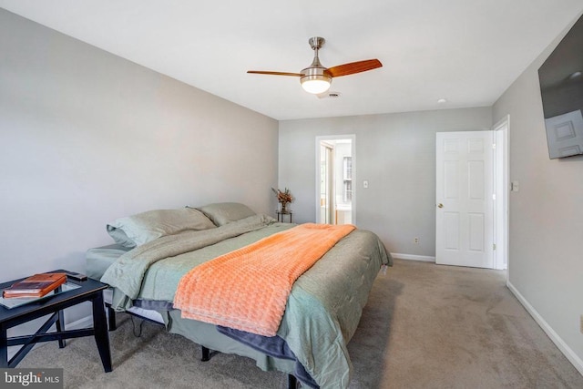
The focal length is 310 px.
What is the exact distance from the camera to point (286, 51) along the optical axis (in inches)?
105

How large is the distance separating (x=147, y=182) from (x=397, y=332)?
2.79 meters

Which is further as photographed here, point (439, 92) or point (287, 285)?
point (439, 92)

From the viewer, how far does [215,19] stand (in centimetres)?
218

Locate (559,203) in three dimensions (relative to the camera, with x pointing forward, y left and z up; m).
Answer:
(2.39, -2.10, -0.07)

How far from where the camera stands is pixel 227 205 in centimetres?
388

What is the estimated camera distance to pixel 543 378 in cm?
200

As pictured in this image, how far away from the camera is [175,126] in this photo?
11.5 feet

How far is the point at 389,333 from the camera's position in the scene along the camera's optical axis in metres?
2.58

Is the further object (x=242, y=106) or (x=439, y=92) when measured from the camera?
(x=242, y=106)

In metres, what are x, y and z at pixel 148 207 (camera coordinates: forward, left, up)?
(3.20, 1.49, -0.13)

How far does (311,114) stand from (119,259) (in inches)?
150

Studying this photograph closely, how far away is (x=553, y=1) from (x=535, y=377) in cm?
243

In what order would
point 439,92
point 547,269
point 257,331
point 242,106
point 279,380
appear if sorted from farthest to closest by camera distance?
point 242,106
point 439,92
point 547,269
point 279,380
point 257,331

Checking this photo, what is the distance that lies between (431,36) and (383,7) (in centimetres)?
64

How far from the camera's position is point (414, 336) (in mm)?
2531

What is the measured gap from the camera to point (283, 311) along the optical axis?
1651mm

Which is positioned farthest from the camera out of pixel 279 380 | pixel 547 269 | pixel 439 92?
pixel 439 92

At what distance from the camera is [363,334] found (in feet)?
8.40

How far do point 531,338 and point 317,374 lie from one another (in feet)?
6.77

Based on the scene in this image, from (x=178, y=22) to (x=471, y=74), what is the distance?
292cm

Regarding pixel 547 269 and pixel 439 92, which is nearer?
pixel 547 269

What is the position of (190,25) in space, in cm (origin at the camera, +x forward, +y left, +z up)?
(228, 75, 126)
